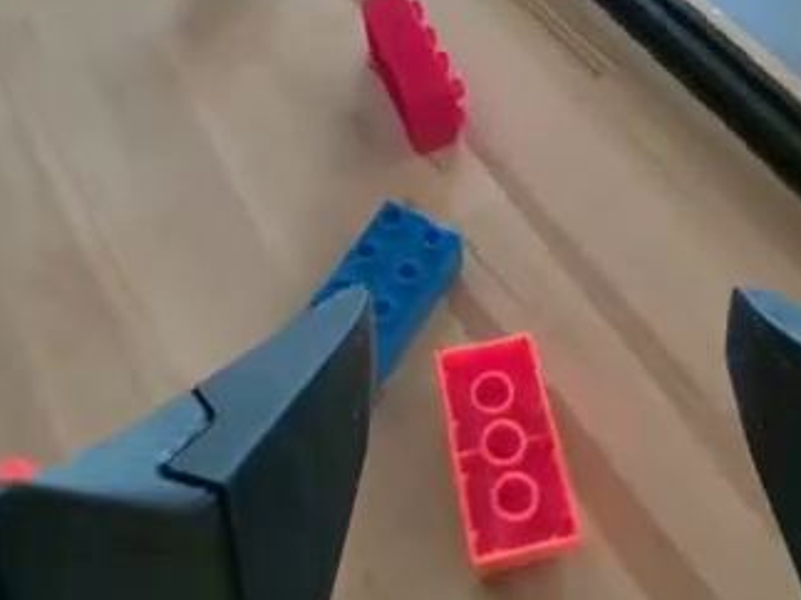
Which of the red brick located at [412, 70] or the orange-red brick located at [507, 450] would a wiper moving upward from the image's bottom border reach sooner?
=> The orange-red brick
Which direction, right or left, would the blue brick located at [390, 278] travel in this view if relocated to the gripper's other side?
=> Right
